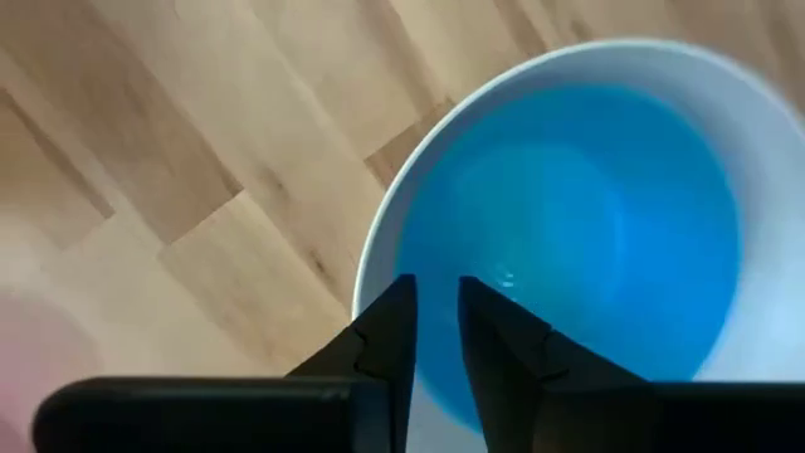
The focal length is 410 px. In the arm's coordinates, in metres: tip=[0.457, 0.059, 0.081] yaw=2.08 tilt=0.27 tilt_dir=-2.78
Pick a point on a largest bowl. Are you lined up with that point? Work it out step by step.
Largest bowl: at (736, 111)
Spot straight below the gripper: (426, 266)
Offset right in the image ≈ 0.093 m
Offset up in the image ≈ 0.054 m
Image right, in the arm's axes = (cos(yaw), sin(yaw)) = (cos(2.08), sin(2.08)) = (-0.487, 0.873)
Image up, in the arm's axes = (-sin(yaw), cos(yaw)) = (-0.873, -0.487)
Move = offset right × image right + offset up × image up = 0.093 × (-0.487, 0.873) + 0.054 × (-0.873, -0.487) = (-0.092, 0.055) m
Target = tip + move = (0.457, 0.059) + (-0.092, 0.055) = (0.365, 0.114) m
Length of the move = √((-0.092)² + 0.055²) = 0.107 m
Lined up (within 0.02 m)? 0.107 ≥ 0.02, so no
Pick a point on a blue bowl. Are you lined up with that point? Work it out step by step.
Blue bowl: at (574, 203)
Spot straight below the gripper: (426, 266)
Offset right in the image ≈ 0.061 m
Offset up in the image ≈ 0.025 m
Image right, in the arm's axes = (cos(yaw), sin(yaw)) = (cos(2.08), sin(2.08)) = (-0.487, 0.873)
Image up, in the arm's axes = (-sin(yaw), cos(yaw)) = (-0.873, -0.487)
Move = offset right × image right + offset up × image up = 0.061 × (-0.487, 0.873) + 0.025 × (-0.873, -0.487) = (-0.052, 0.041) m
Target = tip + move = (0.457, 0.059) + (-0.052, 0.041) = (0.405, 0.100) m
Length of the move = √((-0.052)² + 0.041²) = 0.066 m
Lined up (within 0.02 m)? 0.066 ≥ 0.02, so no
